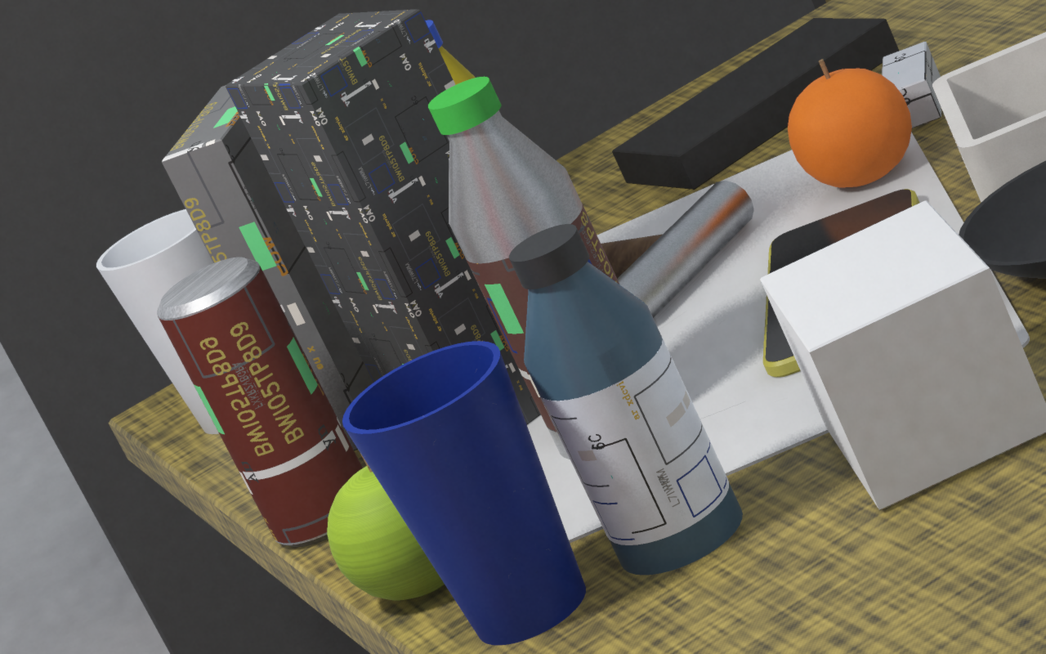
Report the depth value at the box at 372,184. Measure in feet. Just the number.
4.6
Need the farther of the spot at 514,261 and the can at 261,396 from the camera.
can at 261,396
Between the bottle at 621,409 and the box at 372,184, how far is it, in feet? Just the number.
0.8
